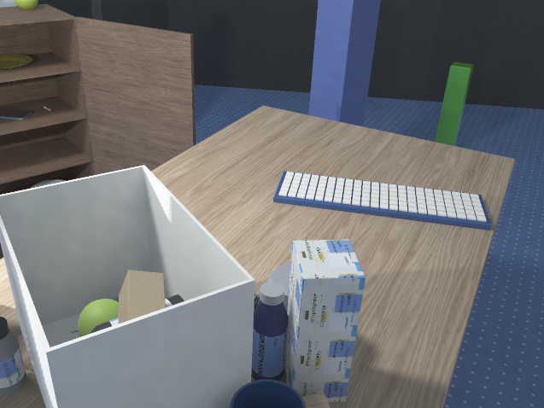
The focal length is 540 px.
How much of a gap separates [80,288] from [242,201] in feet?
1.398

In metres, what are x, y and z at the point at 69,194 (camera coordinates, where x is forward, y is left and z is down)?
(0.704, 0.268, -0.013)

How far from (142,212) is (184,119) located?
917 mm

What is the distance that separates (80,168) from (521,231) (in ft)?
5.903

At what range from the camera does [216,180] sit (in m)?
1.201

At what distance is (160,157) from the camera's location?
69.22 inches

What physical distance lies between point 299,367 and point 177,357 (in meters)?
0.181

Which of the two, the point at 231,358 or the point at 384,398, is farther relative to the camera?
the point at 384,398

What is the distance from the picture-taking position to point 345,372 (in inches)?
25.87

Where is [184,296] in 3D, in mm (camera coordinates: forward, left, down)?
(721, 117, 125)

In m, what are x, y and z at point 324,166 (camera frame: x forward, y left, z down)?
(1.290, -0.125, -0.089)

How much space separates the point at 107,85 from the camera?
5.665 ft

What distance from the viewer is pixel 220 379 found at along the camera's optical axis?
0.573 metres

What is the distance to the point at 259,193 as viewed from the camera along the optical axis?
115.8 centimetres

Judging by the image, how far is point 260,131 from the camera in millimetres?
1468

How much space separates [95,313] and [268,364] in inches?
8.90

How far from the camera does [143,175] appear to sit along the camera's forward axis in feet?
2.467

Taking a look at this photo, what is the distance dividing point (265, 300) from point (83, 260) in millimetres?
288

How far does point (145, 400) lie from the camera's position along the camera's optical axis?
52.5cm
